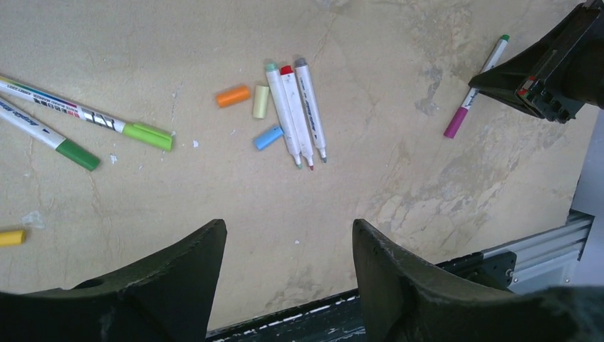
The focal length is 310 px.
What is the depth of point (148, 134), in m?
0.267
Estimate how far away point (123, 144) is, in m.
0.271
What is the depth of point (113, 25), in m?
0.242
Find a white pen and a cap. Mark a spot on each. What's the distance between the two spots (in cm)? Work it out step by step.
White pen: pixel (303, 71), depth ≈ 29.6 cm
Cap: pixel (68, 149), depth ≈ 24.9 cm
Offset across the image ≈ 20.8 cm
Depth offset = 29.6 - 24.9 = 4.7 cm
Total distance = sqrt(offset across the image^2 + depth offset^2) = sqrt(20.8^2 + 4.7^2) = 21.3 cm
